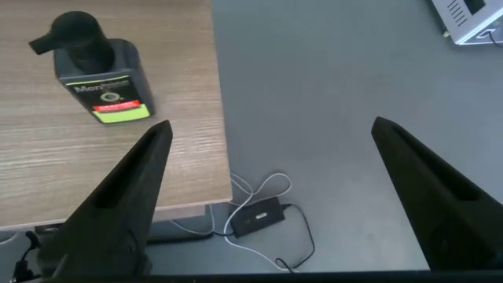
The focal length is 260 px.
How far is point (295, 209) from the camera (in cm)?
101.9
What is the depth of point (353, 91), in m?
1.29
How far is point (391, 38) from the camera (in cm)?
148.7
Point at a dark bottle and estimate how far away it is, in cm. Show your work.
Pixel: (98, 70)
Edge pixels: (74, 96), (127, 42)
Size in the image = sqrt((127 - 74)^2 + (96 - 42)^2) = 76 px
Actual size ≈ 6.9 cm
Distance = focal length * actual size / size in the image = 260 * 6.9 / 76 = 23.6 cm
